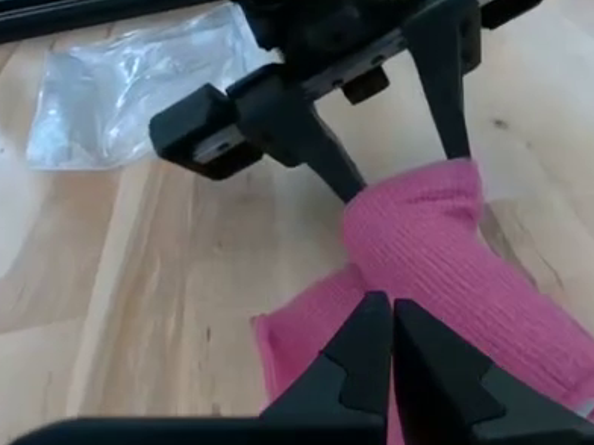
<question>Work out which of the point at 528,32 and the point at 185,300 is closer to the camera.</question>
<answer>point at 185,300</answer>
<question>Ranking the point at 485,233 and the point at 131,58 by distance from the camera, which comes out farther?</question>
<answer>point at 131,58</answer>
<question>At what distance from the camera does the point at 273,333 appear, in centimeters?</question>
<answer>19.6</answer>
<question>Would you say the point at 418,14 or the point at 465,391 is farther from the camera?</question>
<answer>point at 418,14</answer>
